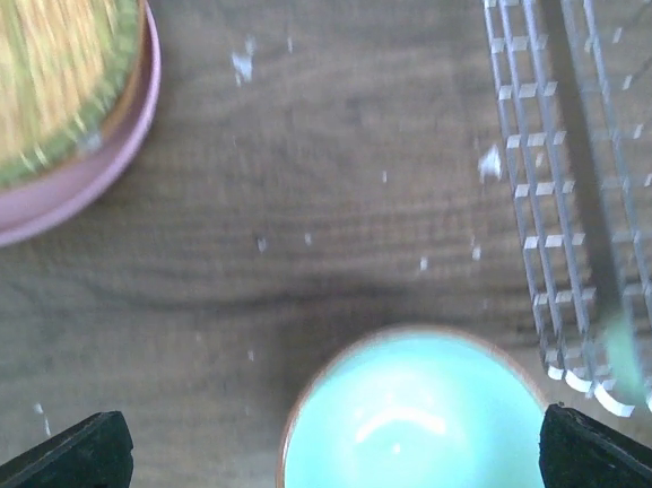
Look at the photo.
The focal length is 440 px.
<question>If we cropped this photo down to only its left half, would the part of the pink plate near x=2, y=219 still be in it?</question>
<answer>yes</answer>
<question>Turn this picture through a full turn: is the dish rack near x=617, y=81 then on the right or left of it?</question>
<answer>right</answer>
